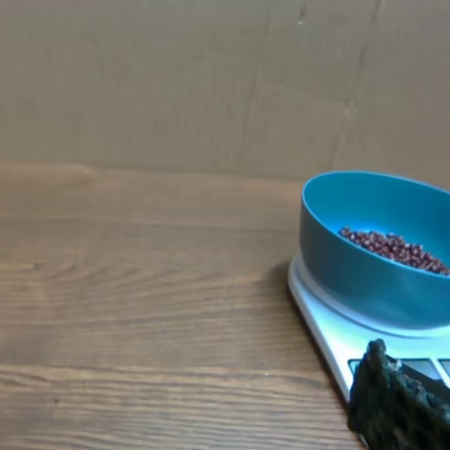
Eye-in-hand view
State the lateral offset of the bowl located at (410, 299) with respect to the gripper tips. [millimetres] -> 167 right
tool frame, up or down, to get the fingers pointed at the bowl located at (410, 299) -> down
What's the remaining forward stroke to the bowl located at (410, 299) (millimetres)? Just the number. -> 154
